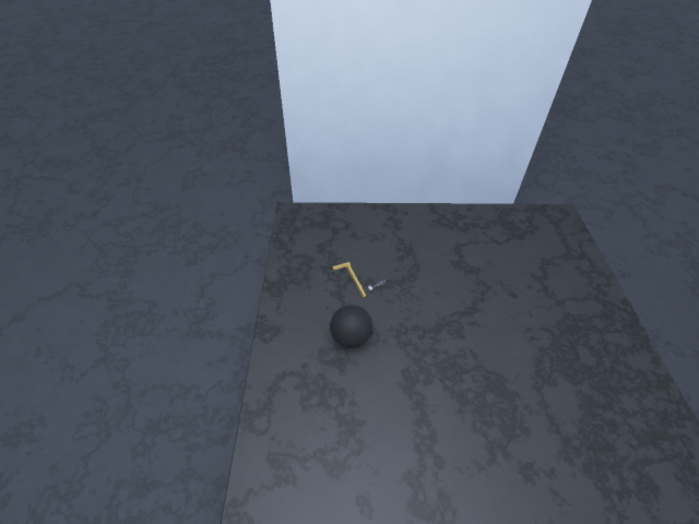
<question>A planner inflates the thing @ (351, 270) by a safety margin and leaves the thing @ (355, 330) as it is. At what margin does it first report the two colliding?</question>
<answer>About 5.3 cm.</answer>
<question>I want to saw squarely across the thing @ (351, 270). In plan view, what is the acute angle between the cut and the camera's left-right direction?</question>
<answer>About 23 degrees.</answer>
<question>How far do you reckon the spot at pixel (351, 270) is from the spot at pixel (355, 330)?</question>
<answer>About 16.9 cm.</answer>
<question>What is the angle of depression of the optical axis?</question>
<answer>About 48 degrees.</answer>
